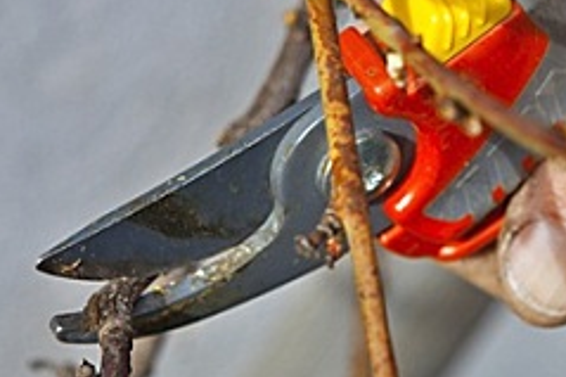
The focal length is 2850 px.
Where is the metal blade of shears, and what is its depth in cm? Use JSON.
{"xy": [223, 219], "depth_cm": 64.5}
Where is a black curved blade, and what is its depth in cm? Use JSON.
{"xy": [181, 212], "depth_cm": 63.4}
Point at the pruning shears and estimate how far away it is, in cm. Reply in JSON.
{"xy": [408, 148], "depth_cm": 66.6}
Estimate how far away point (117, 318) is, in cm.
61.0
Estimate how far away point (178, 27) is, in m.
0.90
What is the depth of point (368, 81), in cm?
63.3
